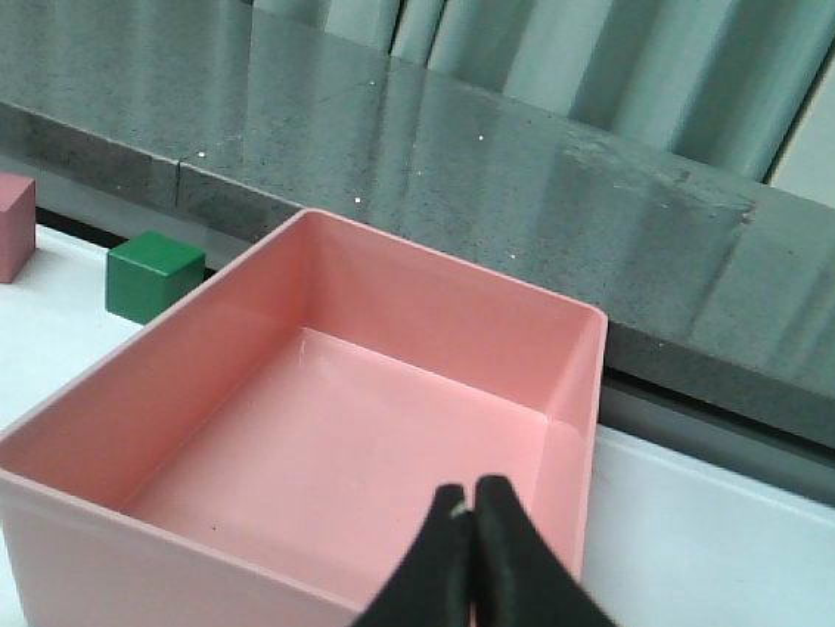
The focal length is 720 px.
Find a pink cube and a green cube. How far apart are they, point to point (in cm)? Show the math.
Pink cube: at (18, 191), depth ~ 52.9 cm
Green cube: at (152, 269), depth ~ 50.9 cm
Gap across the image ~ 12.1 cm
Depth gap = 52.9 - 50.9 = 2.0 cm
Distance = sqrt(gap across the image**2 + depth gap**2) = sqrt(12.1**2 + 2.0**2) = 12.3 cm
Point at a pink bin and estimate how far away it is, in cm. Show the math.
Location: (214, 497)
Edges: (14, 568), (605, 322)
Size in pixels = sqrt((605 - 14)**2 + (568 - 322)**2) = 640 px
Real size ~ 36.5 cm
Depth = focal length * real size / size in pixels = 720 * 36.5 / 640 = 41.1 cm
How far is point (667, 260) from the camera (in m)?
0.681
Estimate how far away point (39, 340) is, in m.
0.493
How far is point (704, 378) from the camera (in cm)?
54.2
